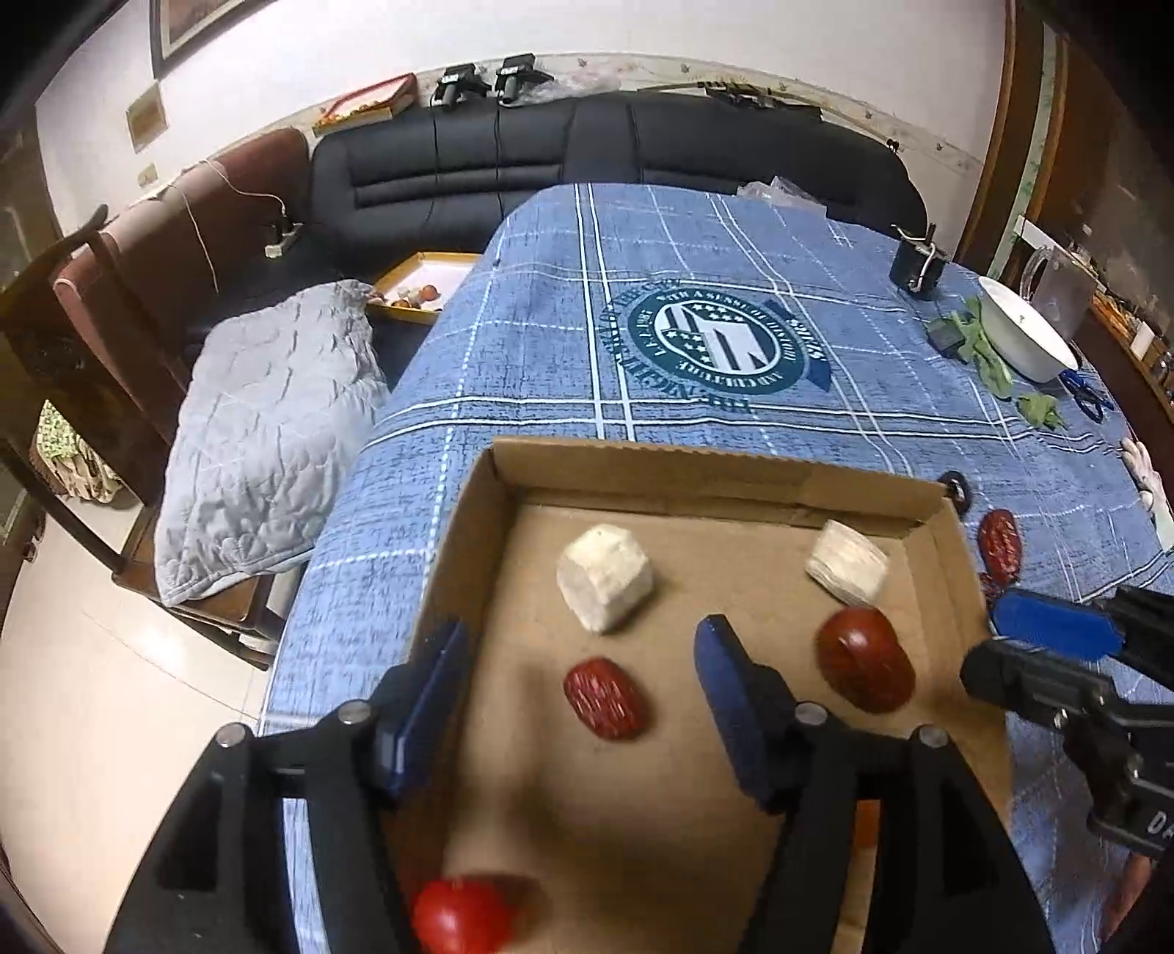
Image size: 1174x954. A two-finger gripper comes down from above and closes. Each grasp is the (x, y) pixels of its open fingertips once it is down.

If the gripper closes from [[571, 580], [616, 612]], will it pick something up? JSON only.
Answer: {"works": false, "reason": "too_narrow"}

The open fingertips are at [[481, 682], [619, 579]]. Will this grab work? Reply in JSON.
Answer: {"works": false, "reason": "finger_hits_object"}

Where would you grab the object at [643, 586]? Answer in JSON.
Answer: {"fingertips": [[548, 629], [653, 550]]}

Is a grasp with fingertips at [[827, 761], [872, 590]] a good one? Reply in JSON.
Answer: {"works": false, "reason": "blocked"}

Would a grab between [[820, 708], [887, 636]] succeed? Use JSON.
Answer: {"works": true}

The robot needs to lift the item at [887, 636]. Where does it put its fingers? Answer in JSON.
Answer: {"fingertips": [[786, 727], [905, 620]]}

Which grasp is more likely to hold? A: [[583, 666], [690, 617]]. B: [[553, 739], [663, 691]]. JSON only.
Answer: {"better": "B", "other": "finger_hits_object"}

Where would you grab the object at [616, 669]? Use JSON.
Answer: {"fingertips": [[546, 732], [656, 672]]}

